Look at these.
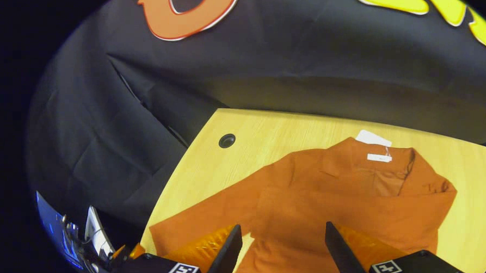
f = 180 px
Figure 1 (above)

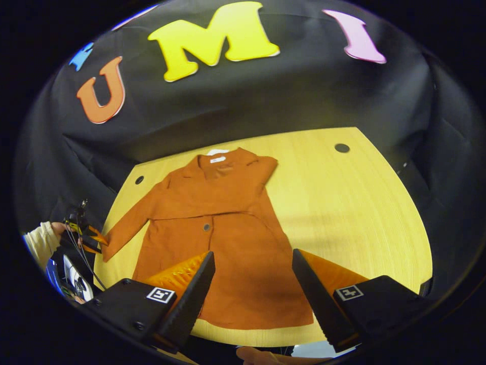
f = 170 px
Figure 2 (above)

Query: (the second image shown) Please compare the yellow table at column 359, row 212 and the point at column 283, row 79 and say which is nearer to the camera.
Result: Going with the yellow table at column 359, row 212.
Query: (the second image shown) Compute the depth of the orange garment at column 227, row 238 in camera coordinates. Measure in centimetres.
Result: Maybe 35.7 cm.
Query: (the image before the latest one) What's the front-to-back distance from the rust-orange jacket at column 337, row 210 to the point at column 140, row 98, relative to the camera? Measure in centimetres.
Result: 35.1 cm, approximately.
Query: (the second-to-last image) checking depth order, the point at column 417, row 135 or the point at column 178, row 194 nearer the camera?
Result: Going with the point at column 417, row 135.
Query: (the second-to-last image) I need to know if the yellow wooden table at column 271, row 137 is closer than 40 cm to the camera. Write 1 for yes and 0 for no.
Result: 0
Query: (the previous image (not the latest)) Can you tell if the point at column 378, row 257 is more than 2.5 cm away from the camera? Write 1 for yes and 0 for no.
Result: 1
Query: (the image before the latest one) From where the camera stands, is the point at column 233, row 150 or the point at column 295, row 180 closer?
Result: The point at column 295, row 180 is in front.
